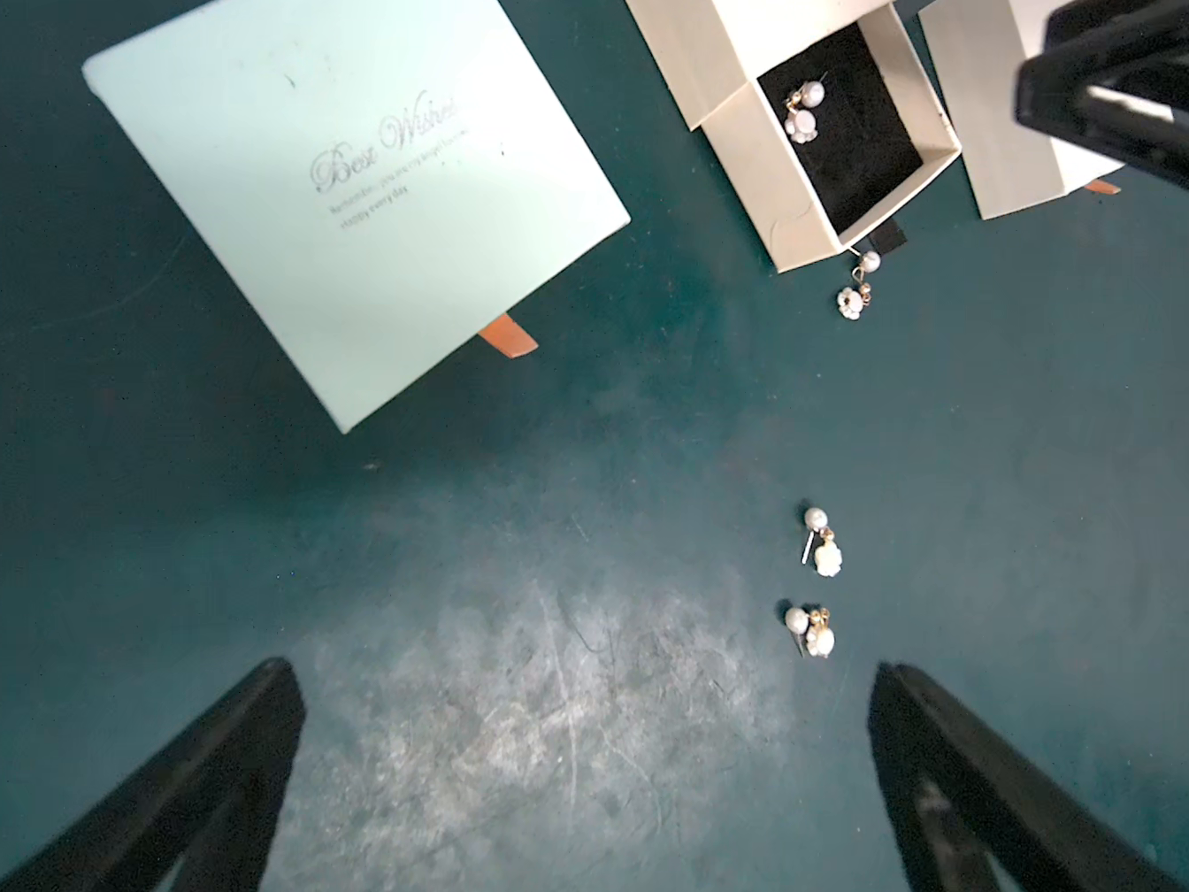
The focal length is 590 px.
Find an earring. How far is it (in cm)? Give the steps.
Position in the image: (858, 296)
Edge pixels: (844, 315), (880, 254)
Span in the image = √((880 - 844)² + (315 - 254)²) = 71 px
Real span ≈ 3.0 cm
Depth = focal length · real span / span in the image = 590 · 3.0 / 71 = 24.9 cm
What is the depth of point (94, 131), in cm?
14.9
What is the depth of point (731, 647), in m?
0.205
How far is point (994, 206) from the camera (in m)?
0.262
